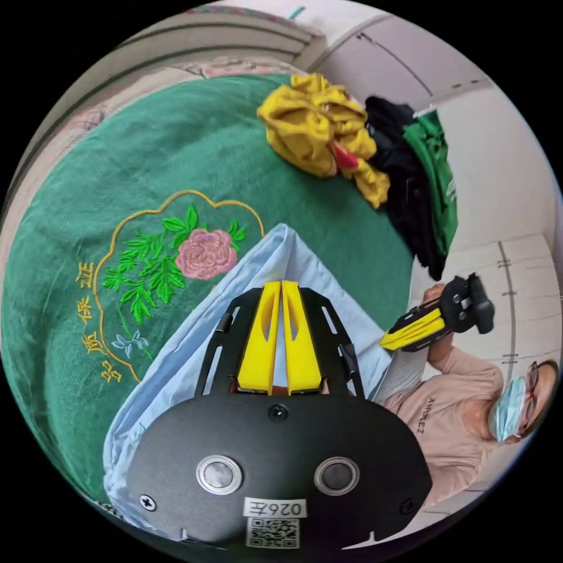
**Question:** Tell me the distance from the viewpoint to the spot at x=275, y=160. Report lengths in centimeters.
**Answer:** Roughly 26.1 centimeters.

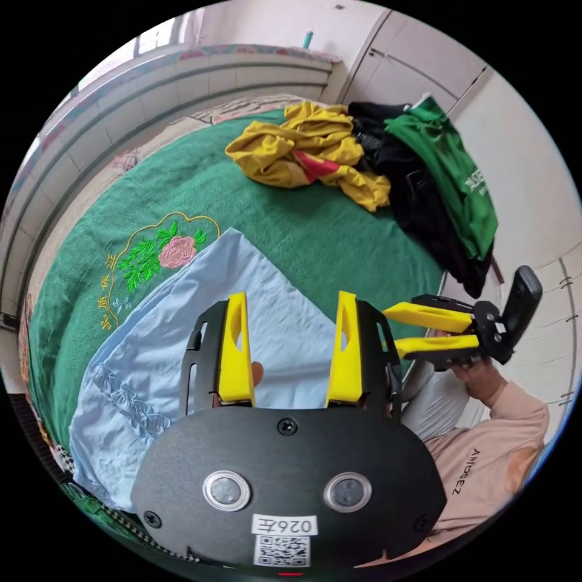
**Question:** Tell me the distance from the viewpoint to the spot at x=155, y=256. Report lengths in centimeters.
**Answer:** Roughly 27.3 centimeters.

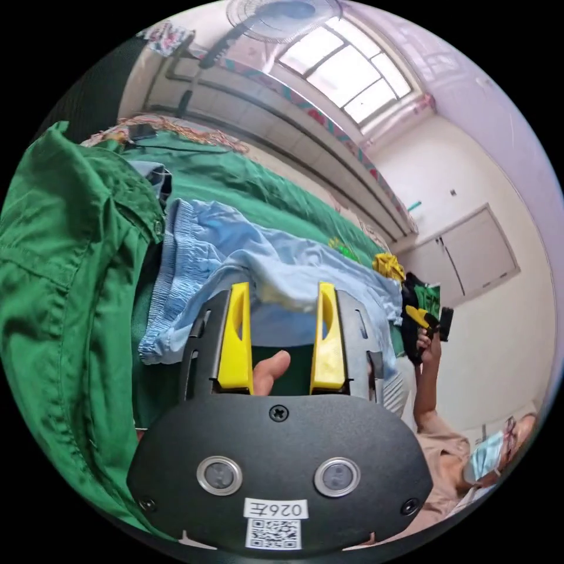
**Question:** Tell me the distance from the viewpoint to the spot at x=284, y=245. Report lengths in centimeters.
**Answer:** Roughly 55.9 centimeters.

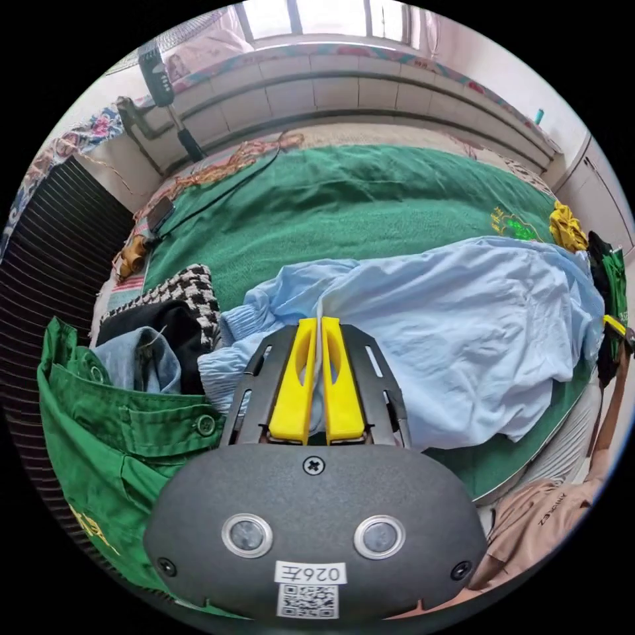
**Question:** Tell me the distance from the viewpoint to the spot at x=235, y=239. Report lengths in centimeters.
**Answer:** Roughly 41.4 centimeters.

